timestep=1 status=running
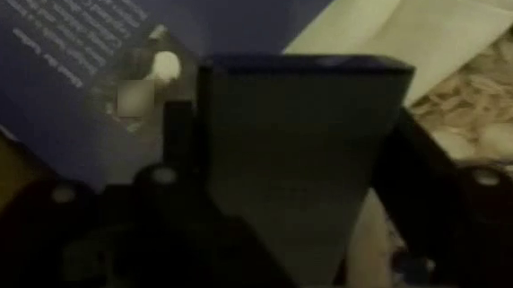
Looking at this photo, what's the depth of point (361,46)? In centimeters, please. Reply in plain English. That's 30.0 centimeters.
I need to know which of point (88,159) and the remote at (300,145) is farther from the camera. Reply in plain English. Point (88,159) is the more distant one.
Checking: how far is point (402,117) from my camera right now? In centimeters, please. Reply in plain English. It's roughly 15.9 centimeters from the lens.
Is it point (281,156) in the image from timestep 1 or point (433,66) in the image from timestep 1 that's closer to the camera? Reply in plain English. Point (281,156) in the image from timestep 1 is closest.
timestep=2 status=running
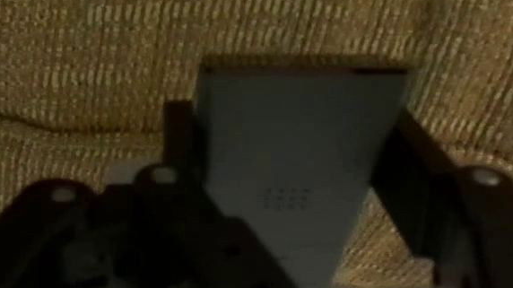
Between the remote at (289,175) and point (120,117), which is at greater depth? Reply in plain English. I'd go with point (120,117).
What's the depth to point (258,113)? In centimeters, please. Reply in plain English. Roughly 14.6 centimeters from the viewpoint.
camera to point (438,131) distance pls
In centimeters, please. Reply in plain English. Roughly 25.5 centimeters from the viewpoint.
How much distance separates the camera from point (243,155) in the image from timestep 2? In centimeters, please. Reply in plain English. Around 15.4 centimeters.
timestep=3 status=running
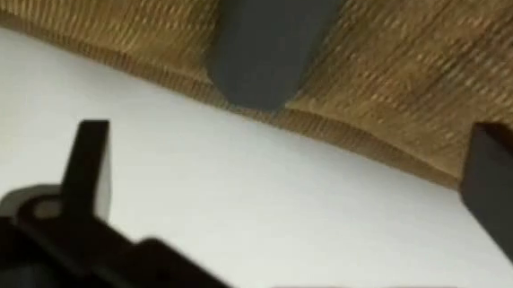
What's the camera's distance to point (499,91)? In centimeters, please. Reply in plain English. Depth: 29.4 centimeters.
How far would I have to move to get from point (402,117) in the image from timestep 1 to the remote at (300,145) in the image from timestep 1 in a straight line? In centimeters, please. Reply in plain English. Roughly 2.6 centimeters in a straight line.
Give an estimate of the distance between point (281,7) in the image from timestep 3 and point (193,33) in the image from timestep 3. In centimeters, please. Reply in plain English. About 4.5 centimeters apart.
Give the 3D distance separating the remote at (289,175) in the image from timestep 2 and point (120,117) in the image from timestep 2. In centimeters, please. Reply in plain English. Best guess: 9.9 centimeters.
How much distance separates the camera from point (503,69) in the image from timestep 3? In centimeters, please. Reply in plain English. Estimated at 28.5 centimeters.
